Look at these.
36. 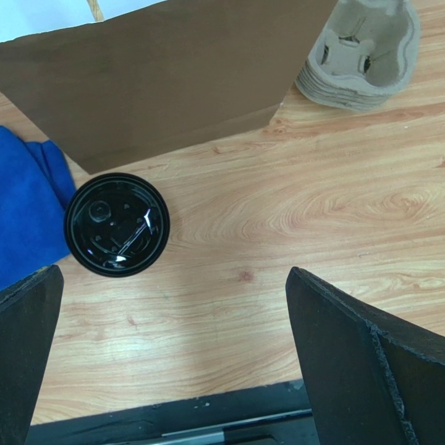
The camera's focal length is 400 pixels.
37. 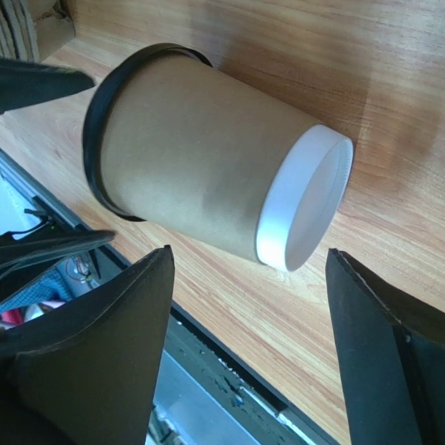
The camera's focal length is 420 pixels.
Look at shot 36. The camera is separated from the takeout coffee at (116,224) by 14 in.
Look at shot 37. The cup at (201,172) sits 6 in from the camera.
